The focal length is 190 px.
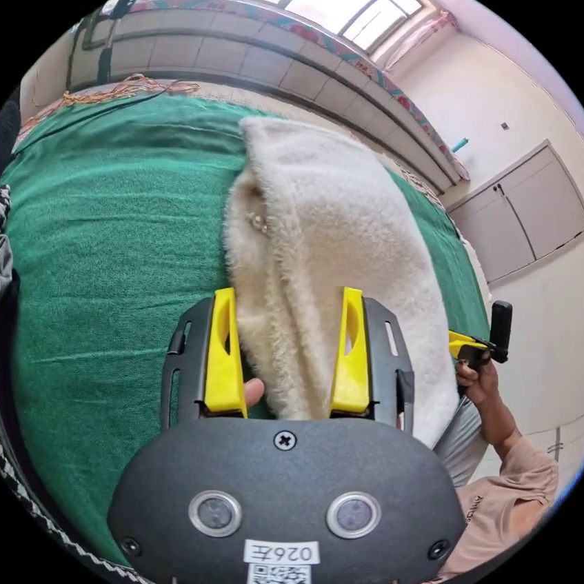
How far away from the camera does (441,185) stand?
1.618m

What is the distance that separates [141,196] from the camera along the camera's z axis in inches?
6.32

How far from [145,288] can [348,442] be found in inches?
7.04

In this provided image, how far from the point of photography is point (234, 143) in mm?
249

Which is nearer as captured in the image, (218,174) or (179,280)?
(179,280)

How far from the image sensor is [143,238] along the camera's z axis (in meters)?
0.152

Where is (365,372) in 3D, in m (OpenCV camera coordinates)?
(0.030, 0.033, 0.072)

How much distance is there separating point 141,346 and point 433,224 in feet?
2.743

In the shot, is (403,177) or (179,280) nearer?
(179,280)

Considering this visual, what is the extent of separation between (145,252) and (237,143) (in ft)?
0.761

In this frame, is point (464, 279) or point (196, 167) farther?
point (464, 279)

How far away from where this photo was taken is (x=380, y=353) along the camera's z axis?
0.253ft

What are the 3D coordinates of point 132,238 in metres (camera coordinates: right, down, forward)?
(-0.154, -0.051, 0.146)

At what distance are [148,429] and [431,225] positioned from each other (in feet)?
2.760

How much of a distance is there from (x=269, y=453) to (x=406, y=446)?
1.60 inches

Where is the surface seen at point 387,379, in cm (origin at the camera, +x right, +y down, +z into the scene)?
(3.8, 3.5, 6.8)

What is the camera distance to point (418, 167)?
1337 mm

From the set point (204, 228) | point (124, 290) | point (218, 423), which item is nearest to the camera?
point (218, 423)

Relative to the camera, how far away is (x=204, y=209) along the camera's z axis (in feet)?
0.622

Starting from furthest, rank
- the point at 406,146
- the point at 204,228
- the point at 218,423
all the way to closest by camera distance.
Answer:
the point at 406,146, the point at 204,228, the point at 218,423

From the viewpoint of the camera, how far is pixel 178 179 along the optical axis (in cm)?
18.8

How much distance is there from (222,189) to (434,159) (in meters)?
2.012

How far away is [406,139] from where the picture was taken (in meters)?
1.029
